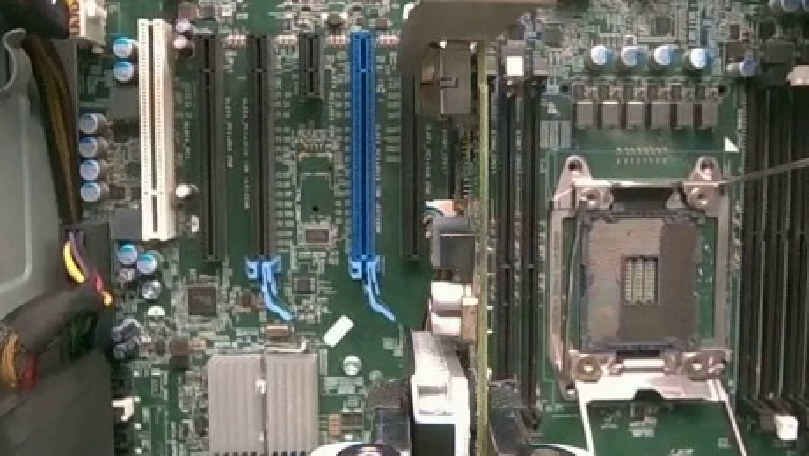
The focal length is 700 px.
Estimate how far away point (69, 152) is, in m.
0.270
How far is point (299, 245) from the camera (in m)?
0.284
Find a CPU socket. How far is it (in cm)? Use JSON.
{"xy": [637, 273], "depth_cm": 28.9}
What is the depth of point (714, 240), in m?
0.291
